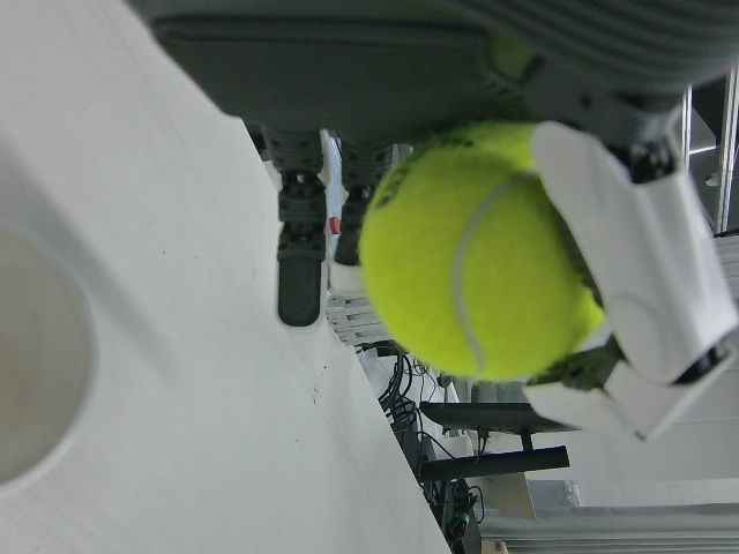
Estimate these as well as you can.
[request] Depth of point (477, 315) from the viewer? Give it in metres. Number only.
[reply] 0.112
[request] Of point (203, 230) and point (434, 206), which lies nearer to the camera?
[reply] point (434, 206)
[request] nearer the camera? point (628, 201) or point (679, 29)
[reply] point (679, 29)
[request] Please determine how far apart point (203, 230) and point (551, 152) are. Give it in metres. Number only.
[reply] 0.414
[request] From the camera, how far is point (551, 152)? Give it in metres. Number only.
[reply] 0.089
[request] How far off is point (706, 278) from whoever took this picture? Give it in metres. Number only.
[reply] 0.091
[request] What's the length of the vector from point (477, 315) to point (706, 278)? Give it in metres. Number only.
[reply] 0.042
